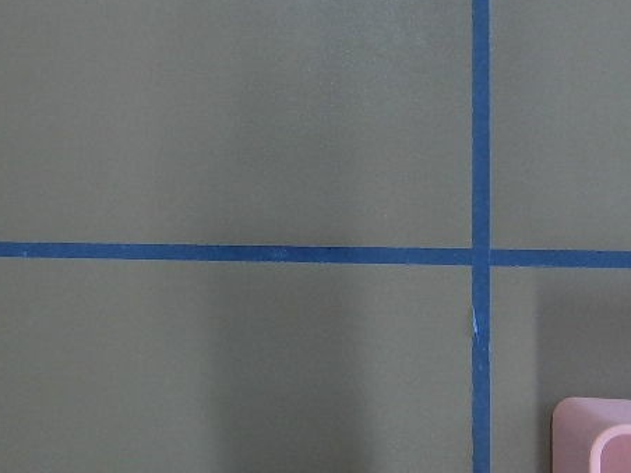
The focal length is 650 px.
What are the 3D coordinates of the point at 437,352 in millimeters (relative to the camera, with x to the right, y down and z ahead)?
(72, 68, 389)

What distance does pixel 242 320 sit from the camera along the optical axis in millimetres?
402

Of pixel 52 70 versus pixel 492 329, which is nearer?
pixel 492 329

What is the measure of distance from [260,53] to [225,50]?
0.075ft

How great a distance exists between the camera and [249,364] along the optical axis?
15.78 inches

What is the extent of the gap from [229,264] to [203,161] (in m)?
0.068

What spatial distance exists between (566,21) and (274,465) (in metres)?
0.321

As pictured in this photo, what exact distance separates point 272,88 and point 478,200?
0.474ft

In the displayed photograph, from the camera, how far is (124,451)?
1.335 feet

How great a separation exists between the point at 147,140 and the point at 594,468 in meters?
0.307

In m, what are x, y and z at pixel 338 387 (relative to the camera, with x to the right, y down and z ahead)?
(0.014, 0.091, 0.394)

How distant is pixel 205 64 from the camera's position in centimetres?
41.0

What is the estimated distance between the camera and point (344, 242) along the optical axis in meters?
0.397

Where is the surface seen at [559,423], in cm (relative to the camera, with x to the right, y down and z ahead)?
(13.1, 10.0, 35.7)

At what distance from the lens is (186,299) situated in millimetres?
406

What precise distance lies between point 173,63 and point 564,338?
0.294 metres

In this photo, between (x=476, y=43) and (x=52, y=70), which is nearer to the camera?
(x=476, y=43)

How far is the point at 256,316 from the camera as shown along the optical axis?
1.316 feet

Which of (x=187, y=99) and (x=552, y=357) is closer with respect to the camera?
(x=552, y=357)

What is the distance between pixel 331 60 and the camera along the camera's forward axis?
1.316 feet

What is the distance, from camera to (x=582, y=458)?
11.57 inches
